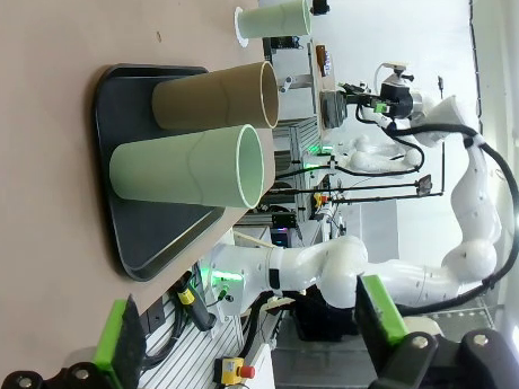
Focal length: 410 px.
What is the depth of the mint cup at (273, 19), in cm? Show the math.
True size ≈ 7.3 cm
Edge pixels: (272, 5), (276, 35)
Size in pixels = √((276 − 272)² + (35 − 5)²) = 30 px
Distance = focal length × true size ÷ size in pixels = 410 × 7.3 ÷ 30 = 99.8 cm
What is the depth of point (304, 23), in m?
0.911
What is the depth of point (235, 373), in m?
0.925
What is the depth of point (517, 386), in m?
0.070
